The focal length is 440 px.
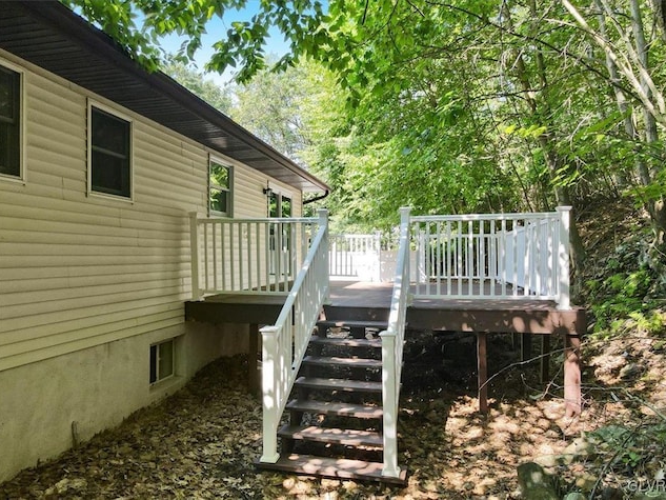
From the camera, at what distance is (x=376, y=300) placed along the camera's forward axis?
6.55 metres

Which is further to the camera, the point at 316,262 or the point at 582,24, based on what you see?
the point at 316,262

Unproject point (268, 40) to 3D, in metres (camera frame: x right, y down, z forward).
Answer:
(-0.65, -2.14, 4.49)

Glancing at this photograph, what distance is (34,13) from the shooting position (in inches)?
123

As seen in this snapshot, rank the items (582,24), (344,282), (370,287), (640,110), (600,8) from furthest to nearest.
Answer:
(344,282)
(370,287)
(640,110)
(600,8)
(582,24)

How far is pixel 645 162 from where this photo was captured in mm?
6091

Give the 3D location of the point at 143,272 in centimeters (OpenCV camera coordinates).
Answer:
(-242, 28, 563)

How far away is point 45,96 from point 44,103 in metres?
0.07

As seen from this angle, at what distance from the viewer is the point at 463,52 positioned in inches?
214

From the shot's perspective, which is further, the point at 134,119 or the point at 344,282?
the point at 344,282

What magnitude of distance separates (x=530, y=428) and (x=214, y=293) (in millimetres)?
4474

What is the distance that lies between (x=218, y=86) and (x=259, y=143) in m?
35.2

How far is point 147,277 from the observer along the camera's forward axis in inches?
224

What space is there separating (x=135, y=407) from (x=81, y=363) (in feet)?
3.61

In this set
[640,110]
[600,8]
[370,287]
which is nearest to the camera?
[600,8]

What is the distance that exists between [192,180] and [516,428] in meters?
5.57

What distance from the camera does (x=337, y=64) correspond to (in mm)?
4410

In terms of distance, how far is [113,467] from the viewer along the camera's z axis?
4048 mm

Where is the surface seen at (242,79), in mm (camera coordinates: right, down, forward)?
(-933, -1757, 4538)

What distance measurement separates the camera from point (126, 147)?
5368 millimetres

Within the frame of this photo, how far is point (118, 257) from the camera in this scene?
203 inches

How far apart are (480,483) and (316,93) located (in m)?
16.6

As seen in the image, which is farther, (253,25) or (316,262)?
(316,262)
